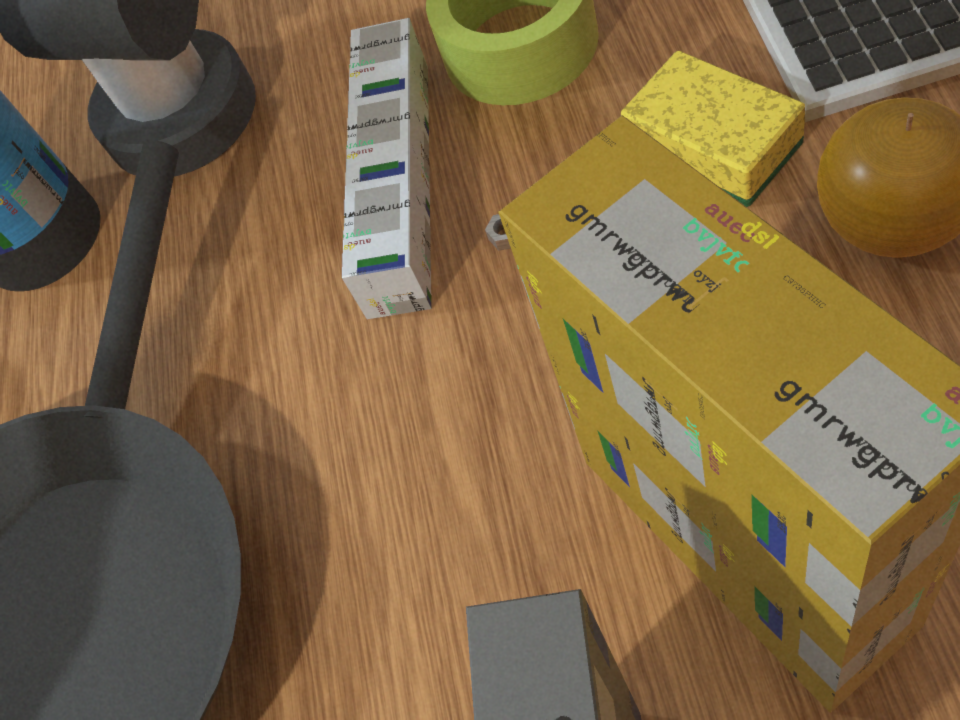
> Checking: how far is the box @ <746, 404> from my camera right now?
It's about 31.3 cm away.
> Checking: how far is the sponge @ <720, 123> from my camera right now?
It's about 60.1 cm away.
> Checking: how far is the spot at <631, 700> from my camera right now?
It's about 44.7 cm away.
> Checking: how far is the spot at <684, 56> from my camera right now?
It's about 63.2 cm away.
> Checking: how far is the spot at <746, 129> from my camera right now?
It's about 59.4 cm away.
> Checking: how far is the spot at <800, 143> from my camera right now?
It's about 61.8 cm away.
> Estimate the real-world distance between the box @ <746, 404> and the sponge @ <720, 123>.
Around 32.8 cm, point to point.
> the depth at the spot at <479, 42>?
It's 65.6 cm away.
